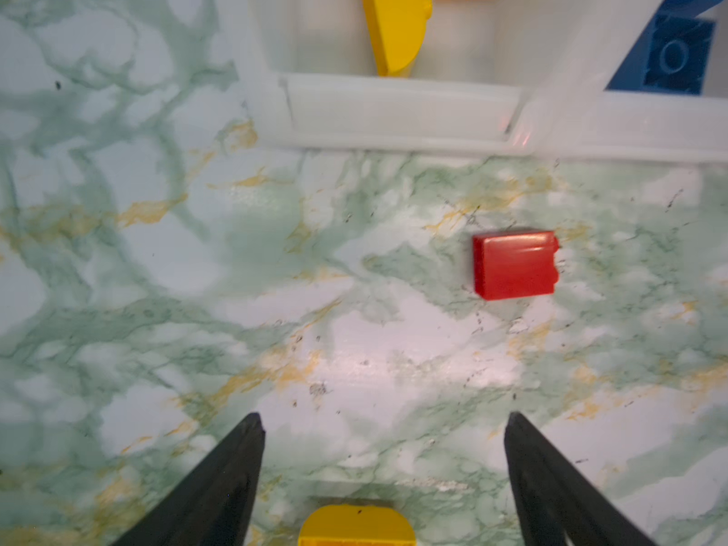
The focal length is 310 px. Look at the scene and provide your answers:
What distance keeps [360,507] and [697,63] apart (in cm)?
28.0

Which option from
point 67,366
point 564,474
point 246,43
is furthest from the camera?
point 67,366

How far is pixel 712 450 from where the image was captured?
19.5 cm

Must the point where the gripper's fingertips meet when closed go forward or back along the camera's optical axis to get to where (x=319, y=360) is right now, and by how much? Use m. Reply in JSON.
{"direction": "forward", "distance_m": 0.083}

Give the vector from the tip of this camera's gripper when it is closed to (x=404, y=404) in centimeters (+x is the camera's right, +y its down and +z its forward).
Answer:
(2.0, 2.7, 8.9)

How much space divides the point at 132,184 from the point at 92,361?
93mm

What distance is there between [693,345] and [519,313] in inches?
4.58

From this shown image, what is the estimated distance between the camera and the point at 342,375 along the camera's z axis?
0.596ft

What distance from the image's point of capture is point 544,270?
0.511 feet

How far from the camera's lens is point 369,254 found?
169 millimetres

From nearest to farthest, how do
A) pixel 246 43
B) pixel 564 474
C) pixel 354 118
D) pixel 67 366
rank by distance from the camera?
pixel 564 474
pixel 246 43
pixel 354 118
pixel 67 366

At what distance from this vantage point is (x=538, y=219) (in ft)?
0.545

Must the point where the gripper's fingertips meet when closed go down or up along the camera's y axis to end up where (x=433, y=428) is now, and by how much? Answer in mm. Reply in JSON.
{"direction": "down", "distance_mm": 43}

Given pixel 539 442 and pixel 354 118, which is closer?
pixel 539 442

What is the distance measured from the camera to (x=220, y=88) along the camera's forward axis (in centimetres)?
15.2

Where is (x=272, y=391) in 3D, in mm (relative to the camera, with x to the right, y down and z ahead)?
(-52, 63, 183)

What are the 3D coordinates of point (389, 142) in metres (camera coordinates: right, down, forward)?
(0.011, -0.053, 0.128)

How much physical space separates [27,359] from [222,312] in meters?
0.105

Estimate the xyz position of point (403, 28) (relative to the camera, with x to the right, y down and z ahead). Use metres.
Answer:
(0.016, -0.092, 0.117)

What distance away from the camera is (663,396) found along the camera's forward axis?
0.615 feet

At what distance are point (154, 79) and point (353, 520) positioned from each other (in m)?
0.244

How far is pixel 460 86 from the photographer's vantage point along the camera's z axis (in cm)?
11.2

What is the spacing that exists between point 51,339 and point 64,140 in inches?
3.83

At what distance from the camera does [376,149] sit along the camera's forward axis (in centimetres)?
15.8

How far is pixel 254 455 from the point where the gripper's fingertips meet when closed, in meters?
0.038

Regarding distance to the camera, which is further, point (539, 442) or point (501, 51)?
point (501, 51)

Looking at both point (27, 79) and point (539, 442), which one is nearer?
point (539, 442)
